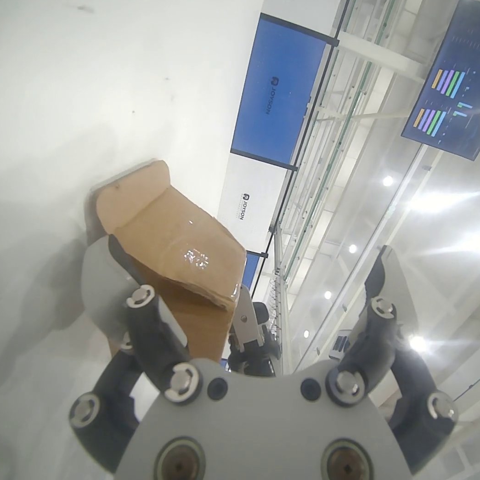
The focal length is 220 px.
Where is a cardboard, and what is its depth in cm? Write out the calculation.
Pixel: (149, 212)
Endpoints: (129, 174), (231, 321)
Size in pixels = sqrt((231 - 129)^2 + (321 - 174)^2) = 179 px
True size ≈ 10.2 cm
Distance = focal length * true size / size in pixels = 220 * 10.2 / 179 = 12.5 cm
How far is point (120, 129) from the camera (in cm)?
10.5
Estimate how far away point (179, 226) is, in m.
0.142
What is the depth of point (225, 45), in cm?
24.2
